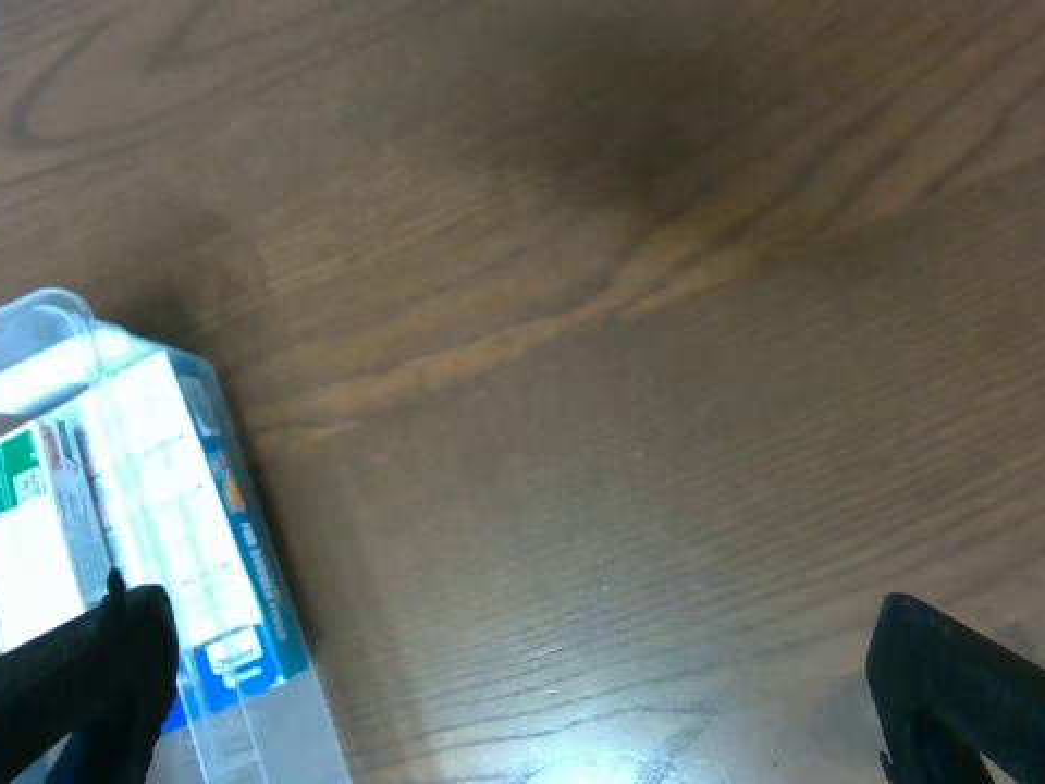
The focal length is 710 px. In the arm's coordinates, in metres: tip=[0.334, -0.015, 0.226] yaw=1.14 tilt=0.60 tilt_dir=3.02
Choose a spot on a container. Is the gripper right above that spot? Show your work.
Container: pixel (35, 351)
Going straight down, the gripper lands at: (627, 536)
Offset right in the image ≈ -0.244 m
Offset up in the image ≈ 0.077 m
Image right, in the arm's axes = (cos(yaw), sin(yaw)) = (cos(1.14), sin(1.14)) = (0.418, 0.909)
Image up, in the arm's axes = (-sin(yaw), cos(yaw)) = (-0.909, 0.418)
Move = offset right × image right + offset up × image up = -0.244 × (0.418, 0.909) + 0.077 × (-0.909, 0.418) = (-0.172, -0.190) m
New position = tip + move = (0.334, -0.015) + (-0.172, -0.190) = (0.162, -0.205) m
Distance to move = √((-0.172)² + (-0.190)²) = 0.256 m
Lined up (within 0.02 m)? 0.256 ≥ 0.02, so no
